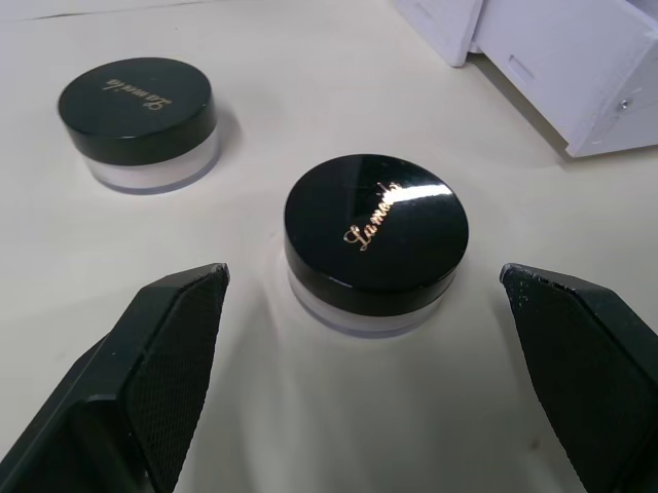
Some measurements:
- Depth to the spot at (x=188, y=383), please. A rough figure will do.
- Approximately 3 in.
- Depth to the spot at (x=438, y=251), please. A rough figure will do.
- Approximately 4 in.
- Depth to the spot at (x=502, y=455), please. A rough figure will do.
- Approximately 4 in.
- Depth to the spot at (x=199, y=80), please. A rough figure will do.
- Approximately 6 in.
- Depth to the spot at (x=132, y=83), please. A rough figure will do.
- Approximately 6 in.
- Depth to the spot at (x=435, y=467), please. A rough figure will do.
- Approximately 4 in.
